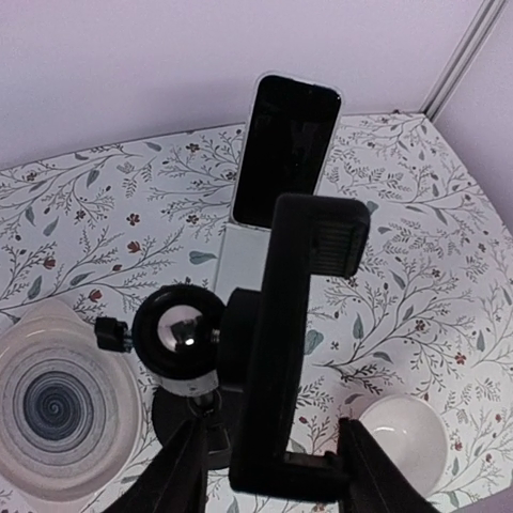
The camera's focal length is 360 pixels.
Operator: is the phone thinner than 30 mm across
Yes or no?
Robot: No
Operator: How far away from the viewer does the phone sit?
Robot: 295 mm
